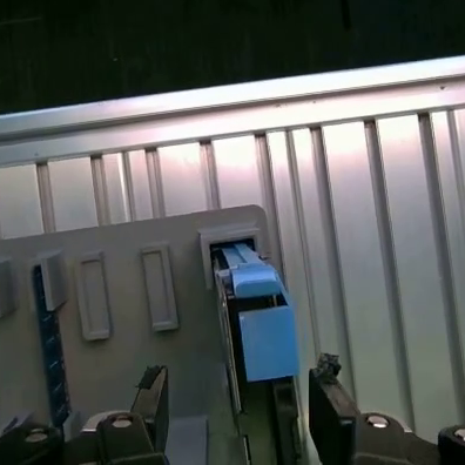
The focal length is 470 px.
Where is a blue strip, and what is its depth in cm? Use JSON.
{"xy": [54, 370], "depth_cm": 30.8}
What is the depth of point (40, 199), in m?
0.333
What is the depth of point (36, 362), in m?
0.324
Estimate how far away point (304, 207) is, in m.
0.335
